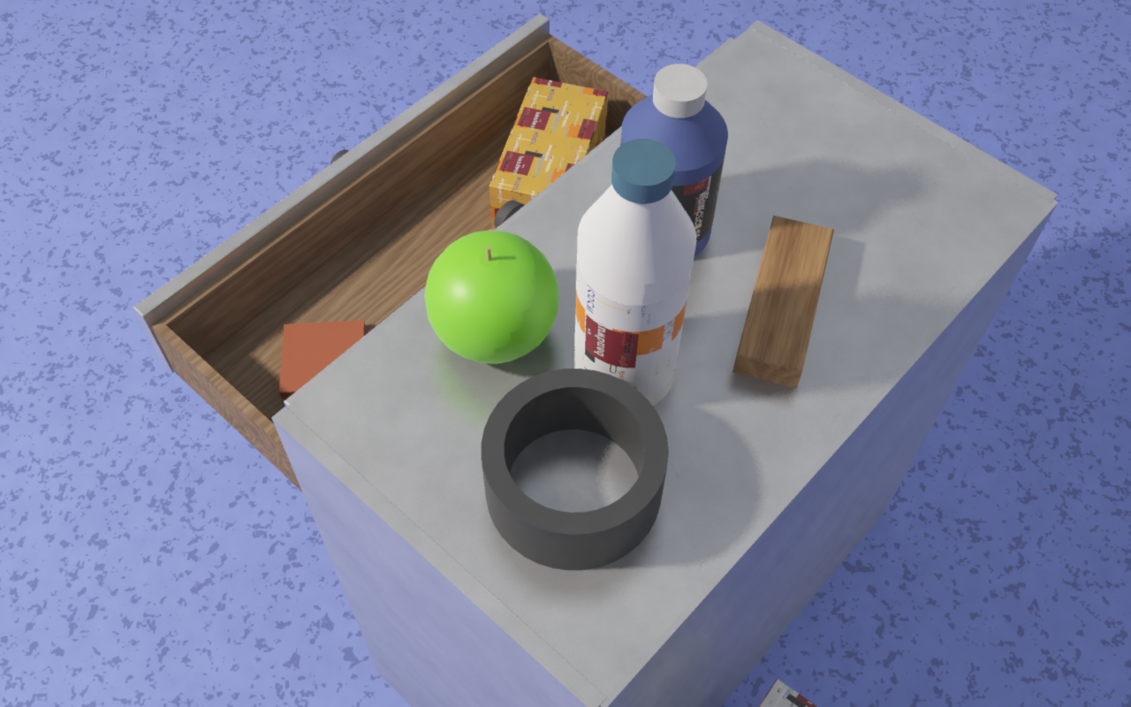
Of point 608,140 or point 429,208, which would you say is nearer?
point 608,140

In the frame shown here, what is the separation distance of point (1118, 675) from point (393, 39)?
1150 millimetres

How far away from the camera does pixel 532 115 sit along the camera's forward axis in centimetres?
96.9

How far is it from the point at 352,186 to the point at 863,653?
643 millimetres

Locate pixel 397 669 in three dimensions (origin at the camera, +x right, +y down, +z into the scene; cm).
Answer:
(-14.3, 26.9, 97.9)

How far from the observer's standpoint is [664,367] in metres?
0.654

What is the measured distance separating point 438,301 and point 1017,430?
31.82 inches

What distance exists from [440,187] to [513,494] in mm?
484

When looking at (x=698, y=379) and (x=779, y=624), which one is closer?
(x=698, y=379)

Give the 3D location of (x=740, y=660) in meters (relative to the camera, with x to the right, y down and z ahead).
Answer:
(0.146, 0.256, 0.959)

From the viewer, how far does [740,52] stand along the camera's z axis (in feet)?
2.790

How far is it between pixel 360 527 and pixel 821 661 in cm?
56.9

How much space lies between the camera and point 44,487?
118.6 cm

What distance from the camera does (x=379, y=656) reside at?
1003mm

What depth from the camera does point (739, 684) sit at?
1.075 metres

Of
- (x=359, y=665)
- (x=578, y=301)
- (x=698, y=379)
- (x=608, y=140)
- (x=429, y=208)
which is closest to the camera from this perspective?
(x=578, y=301)

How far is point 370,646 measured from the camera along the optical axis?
1.003 m

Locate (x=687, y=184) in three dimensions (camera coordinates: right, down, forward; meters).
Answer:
(0.072, -0.100, 0.679)

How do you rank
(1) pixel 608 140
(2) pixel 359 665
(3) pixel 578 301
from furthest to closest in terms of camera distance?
(2) pixel 359 665 → (1) pixel 608 140 → (3) pixel 578 301

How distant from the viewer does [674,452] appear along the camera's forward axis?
2.191 ft

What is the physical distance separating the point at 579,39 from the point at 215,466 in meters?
0.755

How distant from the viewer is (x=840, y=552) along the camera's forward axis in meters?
1.074
